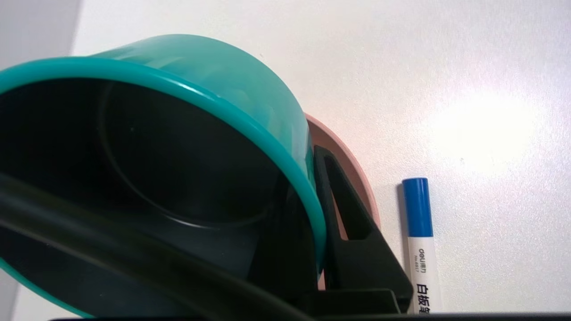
### Give me the depth of point (x=92, y=306). [cm]
~8.3 cm

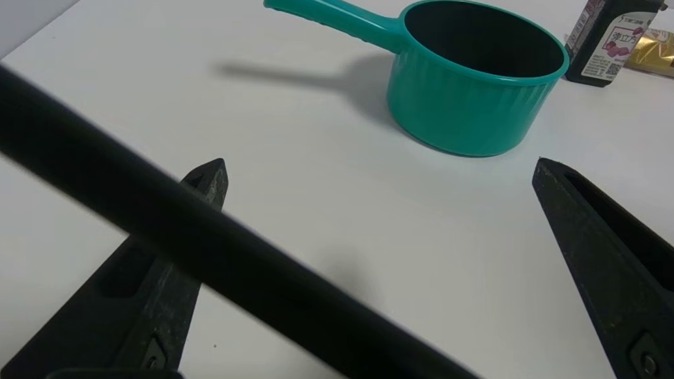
### Give me the depth of point (x=232, y=378). [cm]
~16.5 cm

